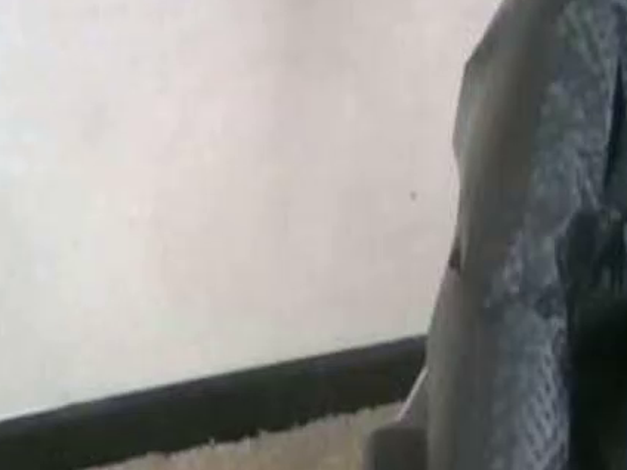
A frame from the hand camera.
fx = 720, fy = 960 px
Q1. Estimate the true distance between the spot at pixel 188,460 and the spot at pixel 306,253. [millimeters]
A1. 175 mm

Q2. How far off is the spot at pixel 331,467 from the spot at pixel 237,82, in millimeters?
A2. 261 mm

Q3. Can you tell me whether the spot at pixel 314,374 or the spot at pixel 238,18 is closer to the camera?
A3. The spot at pixel 238,18

